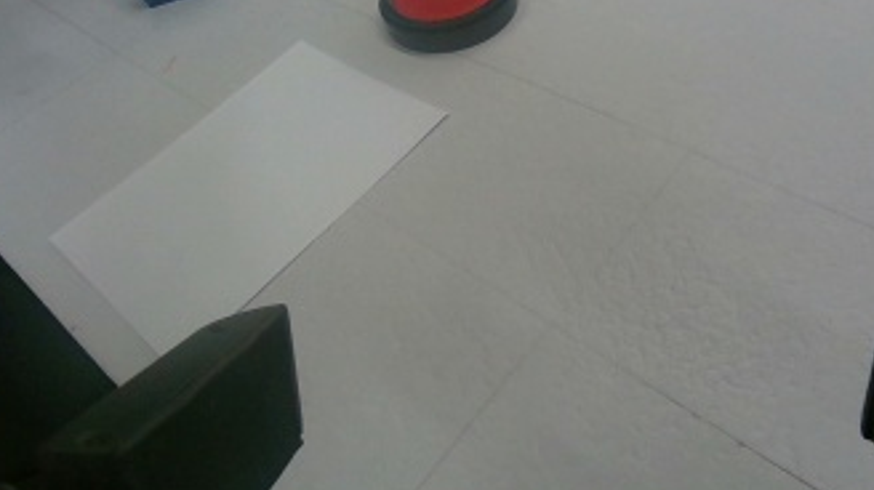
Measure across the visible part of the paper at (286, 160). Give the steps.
Real size ≈ 14.7 cm
Edge pixels: (109, 300), (384, 85)
Apparent size = sqrt((384 - 109)^2 + (300 - 85)^2) = 349 px
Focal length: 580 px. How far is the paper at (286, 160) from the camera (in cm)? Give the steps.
Depth = focal length * real size / apparent size = 580 * 14.7 / 349 = 24.4 cm
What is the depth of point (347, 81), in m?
0.276
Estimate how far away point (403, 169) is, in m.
0.242
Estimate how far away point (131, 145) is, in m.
0.274
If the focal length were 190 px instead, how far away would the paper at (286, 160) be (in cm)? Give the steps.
Depth = focal length * real size / apparent size = 190 * 14.7 / 349 = 8.0 cm
